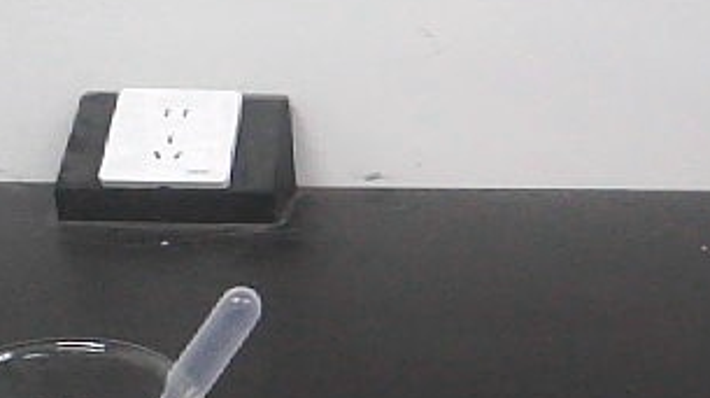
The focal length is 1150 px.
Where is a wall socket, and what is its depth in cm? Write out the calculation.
Position in the image: (175, 136)
Edges: (107, 136), (235, 140)
Size in the image = √((235 − 107)² + (140 − 136)²) = 128 px
Real size ≈ 8.5 cm
Depth = focal length × real size / size in the image = 1150 × 8.5 / 128 = 76.4 cm
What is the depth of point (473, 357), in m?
0.57
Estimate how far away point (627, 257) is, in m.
0.70
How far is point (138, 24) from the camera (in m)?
0.80
